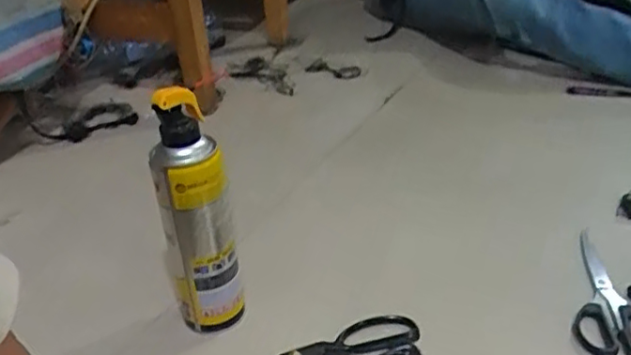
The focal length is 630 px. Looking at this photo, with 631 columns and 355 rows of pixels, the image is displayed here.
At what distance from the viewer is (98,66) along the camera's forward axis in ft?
4.144

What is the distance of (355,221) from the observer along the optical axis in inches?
49.64

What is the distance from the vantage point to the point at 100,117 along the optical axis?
110.1 centimetres

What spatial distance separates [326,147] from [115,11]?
0.452m

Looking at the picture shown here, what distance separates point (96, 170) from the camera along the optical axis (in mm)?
1024

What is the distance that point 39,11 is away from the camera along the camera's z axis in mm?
956

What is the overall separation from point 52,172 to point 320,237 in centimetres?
50.4

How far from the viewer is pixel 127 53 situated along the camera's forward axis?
1327 millimetres

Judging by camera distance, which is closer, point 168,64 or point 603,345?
point 603,345

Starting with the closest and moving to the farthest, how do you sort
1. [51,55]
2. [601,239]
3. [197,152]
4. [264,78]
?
[197,152], [601,239], [51,55], [264,78]

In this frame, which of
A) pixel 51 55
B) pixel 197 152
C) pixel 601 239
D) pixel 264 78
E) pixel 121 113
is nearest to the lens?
pixel 197 152

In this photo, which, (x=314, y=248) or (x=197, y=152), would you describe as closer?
(x=197, y=152)

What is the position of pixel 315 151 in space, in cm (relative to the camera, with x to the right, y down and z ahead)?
(0.1, -5.0, 122.2)

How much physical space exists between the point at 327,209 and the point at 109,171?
42.3cm

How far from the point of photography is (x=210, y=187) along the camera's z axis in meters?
0.569

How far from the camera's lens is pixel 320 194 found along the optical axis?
1.238 m

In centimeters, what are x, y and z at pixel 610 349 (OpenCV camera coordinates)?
(27.4, 16.0, 58.7)

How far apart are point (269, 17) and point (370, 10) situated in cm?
29.6

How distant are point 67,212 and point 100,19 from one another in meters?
0.371

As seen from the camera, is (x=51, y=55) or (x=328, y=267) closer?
(x=51, y=55)

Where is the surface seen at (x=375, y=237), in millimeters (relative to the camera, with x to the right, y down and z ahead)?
(118, 118, 1248)

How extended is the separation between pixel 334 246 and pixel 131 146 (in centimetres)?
44.7

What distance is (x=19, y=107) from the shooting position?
1017mm
